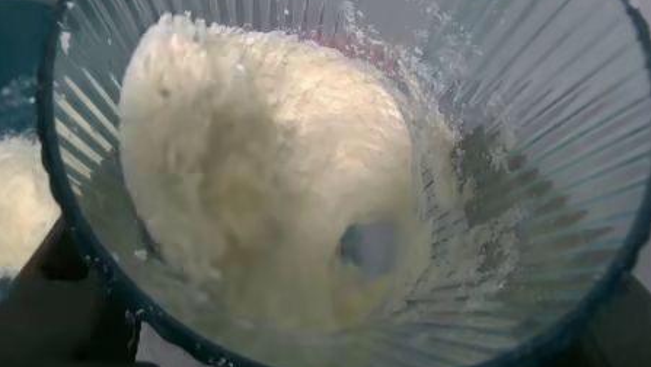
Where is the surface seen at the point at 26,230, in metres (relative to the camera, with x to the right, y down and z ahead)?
(-0.197, 0.032, 0.293)

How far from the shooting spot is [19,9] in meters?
0.282

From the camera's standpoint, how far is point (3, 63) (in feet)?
0.970

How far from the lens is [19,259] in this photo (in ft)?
0.942

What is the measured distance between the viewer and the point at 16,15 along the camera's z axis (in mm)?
282

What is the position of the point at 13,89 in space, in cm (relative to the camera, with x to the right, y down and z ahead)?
(-22.4, -6.7, 31.4)

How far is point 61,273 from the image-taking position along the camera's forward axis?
0.249 ft

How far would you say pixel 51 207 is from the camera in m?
0.301

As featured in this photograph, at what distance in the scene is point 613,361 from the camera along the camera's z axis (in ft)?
0.249

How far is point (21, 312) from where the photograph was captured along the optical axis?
0.068 meters

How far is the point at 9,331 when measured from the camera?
0.216ft
